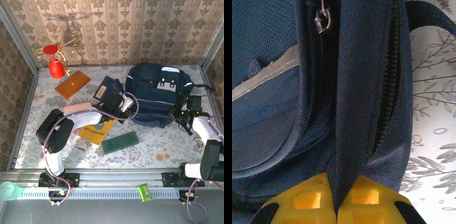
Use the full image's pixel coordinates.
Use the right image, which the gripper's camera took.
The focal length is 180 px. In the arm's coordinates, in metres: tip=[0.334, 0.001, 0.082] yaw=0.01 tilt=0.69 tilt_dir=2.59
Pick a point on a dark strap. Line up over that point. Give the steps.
Dark strap: at (445, 26)
Going straight down, the gripper lands at: (363, 161)
Offset right in the picture ≈ 0.042 m
Offset up in the picture ≈ 0.087 m
Picture right, in the arm's axes = (cos(yaw), sin(yaw)) = (cos(0.01), sin(0.01)) = (1.000, 0.010)
Picture up, in the arm's axes = (-sin(yaw), cos(yaw)) = (-0.010, 1.000)
Move = offset right × picture right + offset up × picture up = 0.042 × (1.000, 0.010) + 0.087 × (-0.010, 1.000) = (0.041, 0.087) m
Target = tip + move = (0.334, 0.001) + (0.041, 0.087) = (0.375, 0.088) m
Distance to move = √(0.041² + 0.087²) = 0.096 m
Lined up before the move (within 0.02 m)? 0.096 ≥ 0.02, so no
